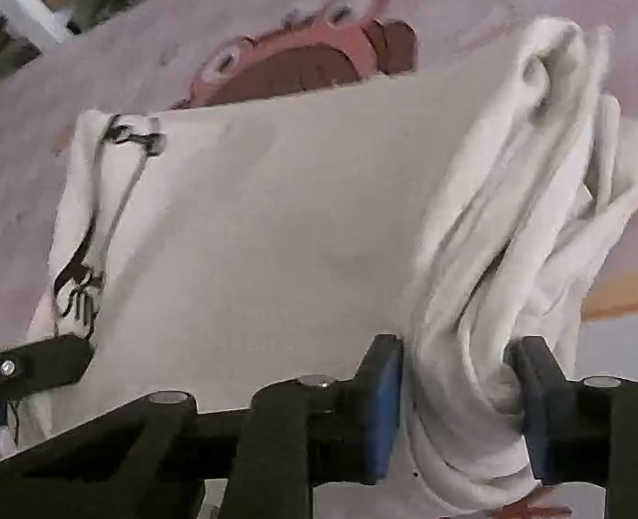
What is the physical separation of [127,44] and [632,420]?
1.801 ft

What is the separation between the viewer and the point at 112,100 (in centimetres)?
50.0

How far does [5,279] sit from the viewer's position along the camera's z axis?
0.456m

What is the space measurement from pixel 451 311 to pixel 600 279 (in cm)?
10.1

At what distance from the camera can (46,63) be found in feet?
2.171

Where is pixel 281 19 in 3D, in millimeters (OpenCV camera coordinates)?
(-27, -150, 415)

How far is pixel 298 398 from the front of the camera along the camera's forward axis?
0.309ft

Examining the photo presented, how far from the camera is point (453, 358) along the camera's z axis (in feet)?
0.405

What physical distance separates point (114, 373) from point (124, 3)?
1.846ft

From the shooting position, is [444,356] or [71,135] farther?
[71,135]

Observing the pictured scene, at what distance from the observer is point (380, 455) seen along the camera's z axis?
3.82 inches

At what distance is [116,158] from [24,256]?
235 mm

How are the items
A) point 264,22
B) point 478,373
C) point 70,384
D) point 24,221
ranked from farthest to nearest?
1. point 24,221
2. point 264,22
3. point 70,384
4. point 478,373

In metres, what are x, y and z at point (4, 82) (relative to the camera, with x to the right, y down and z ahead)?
(-0.382, -0.195, 0.735)

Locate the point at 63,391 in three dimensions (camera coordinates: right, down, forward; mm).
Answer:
(-96, 49, 239)

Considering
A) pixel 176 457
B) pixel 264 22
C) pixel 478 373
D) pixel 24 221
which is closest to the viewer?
pixel 176 457

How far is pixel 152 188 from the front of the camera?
0.830ft

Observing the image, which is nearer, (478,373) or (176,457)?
(176,457)

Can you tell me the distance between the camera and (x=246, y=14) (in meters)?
0.447

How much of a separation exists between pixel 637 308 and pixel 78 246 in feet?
0.666

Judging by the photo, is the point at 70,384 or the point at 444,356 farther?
the point at 70,384

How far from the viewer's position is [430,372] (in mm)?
124

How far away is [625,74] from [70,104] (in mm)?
461
